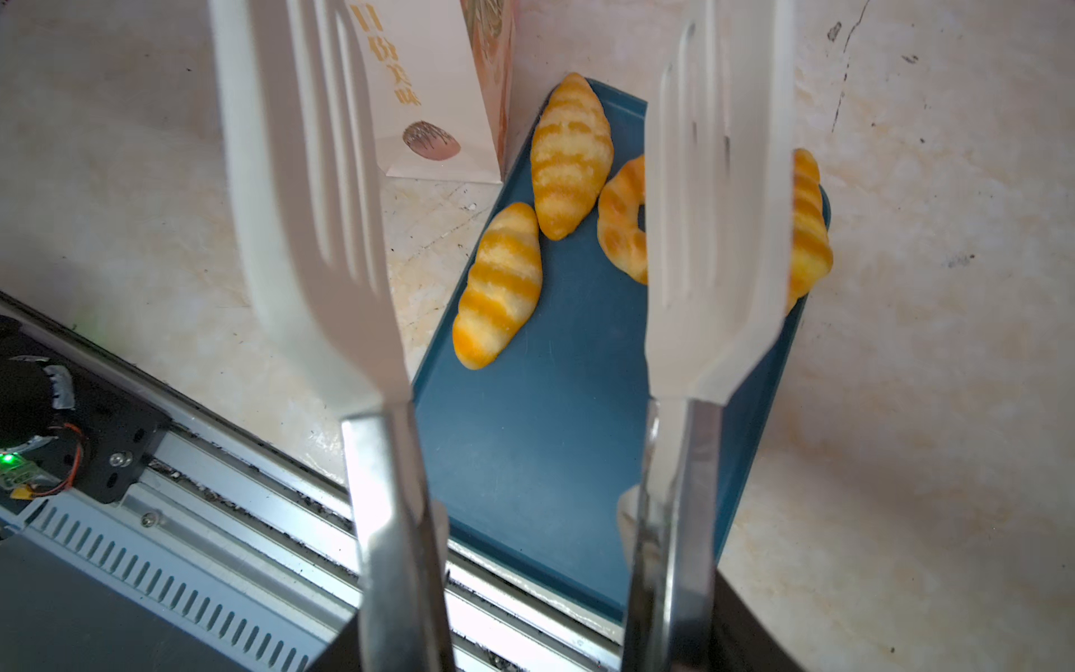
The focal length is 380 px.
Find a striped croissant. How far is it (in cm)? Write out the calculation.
Pixel: (573, 134)
Endpoints: (571, 73), (571, 232)
Span in pixels = 232 - 73 = 159 px
Actual span ≈ 13.1 cm
Depth = focal length × actual span / span in pixels = 380 × 13.1 / 159 = 31.3 cm
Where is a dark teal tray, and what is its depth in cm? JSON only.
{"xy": [532, 428], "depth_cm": 30.6}
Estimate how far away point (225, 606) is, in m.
0.29
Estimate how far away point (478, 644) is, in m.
0.29
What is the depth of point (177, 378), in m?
0.31
